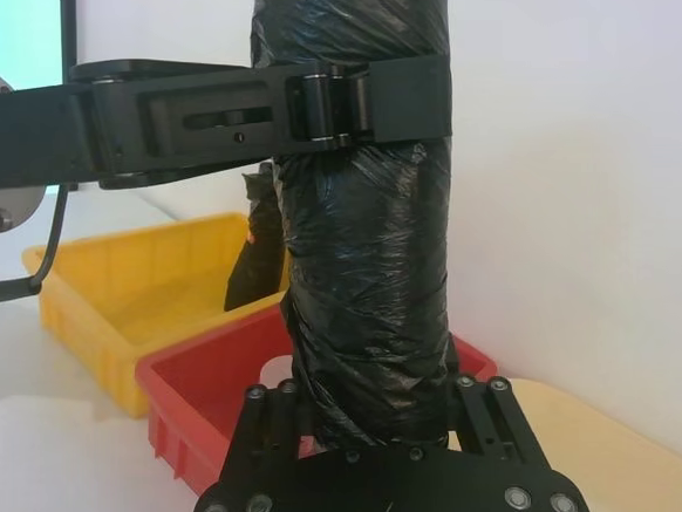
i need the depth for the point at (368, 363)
5 inches

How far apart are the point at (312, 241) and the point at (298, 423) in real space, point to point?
2 inches

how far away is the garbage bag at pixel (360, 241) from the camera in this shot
5 inches

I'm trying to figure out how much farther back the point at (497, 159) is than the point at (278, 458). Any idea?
10 inches

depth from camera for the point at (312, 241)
5 inches

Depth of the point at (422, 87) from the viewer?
4 inches

